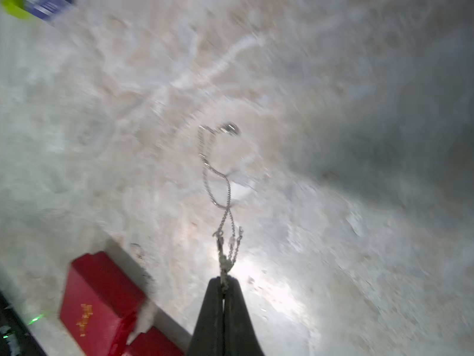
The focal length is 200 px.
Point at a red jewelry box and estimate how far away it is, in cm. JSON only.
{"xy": [102, 300], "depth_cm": 19.1}
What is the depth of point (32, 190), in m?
0.296
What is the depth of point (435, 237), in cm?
11.4
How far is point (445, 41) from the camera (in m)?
0.105
